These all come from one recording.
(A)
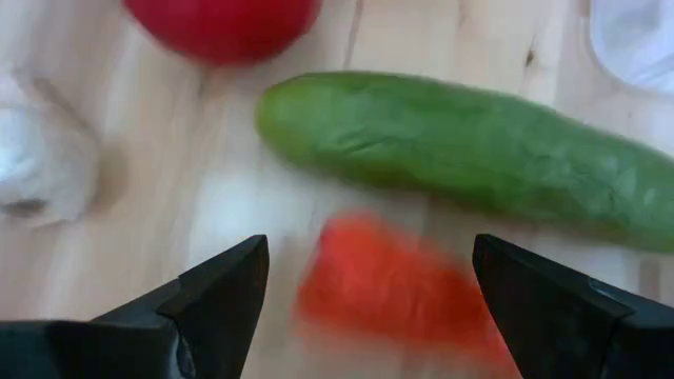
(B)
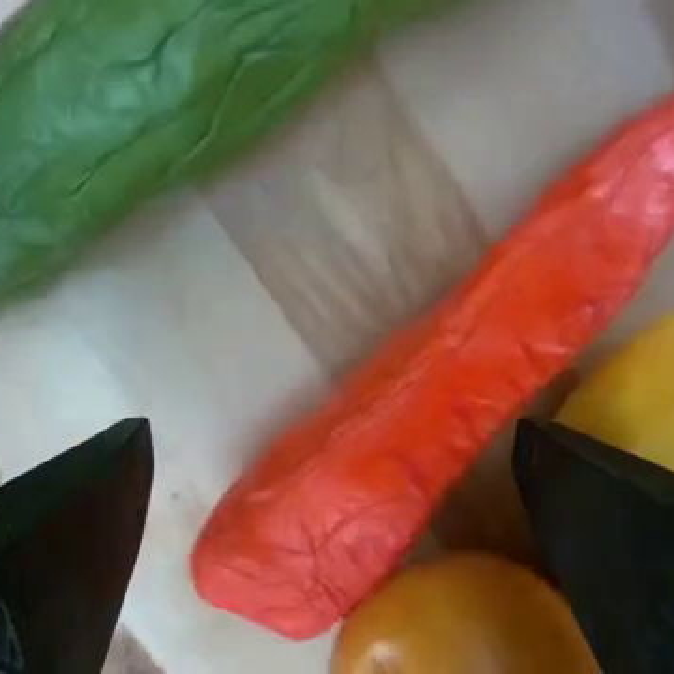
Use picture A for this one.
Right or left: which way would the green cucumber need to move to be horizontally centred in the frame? left
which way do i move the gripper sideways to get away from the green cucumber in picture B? right
